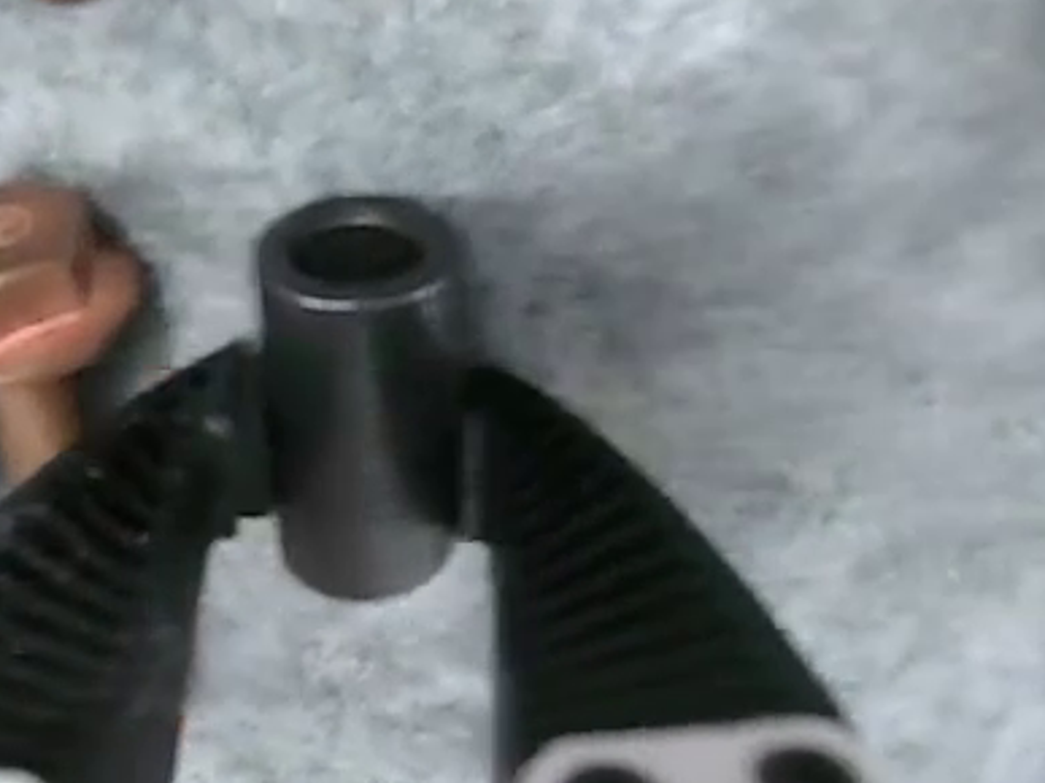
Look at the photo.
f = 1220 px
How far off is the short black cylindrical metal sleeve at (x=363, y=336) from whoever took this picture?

104 mm

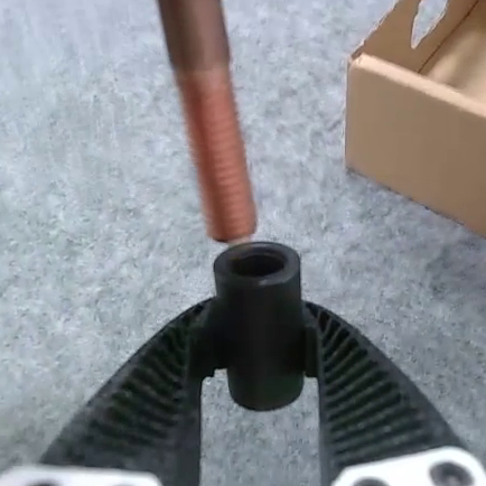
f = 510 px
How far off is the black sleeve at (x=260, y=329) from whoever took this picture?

114 mm

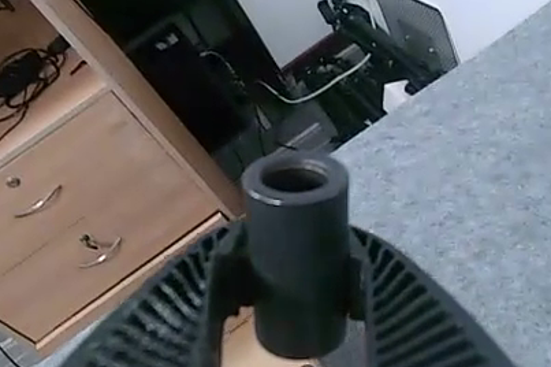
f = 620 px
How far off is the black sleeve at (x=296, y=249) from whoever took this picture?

115 mm

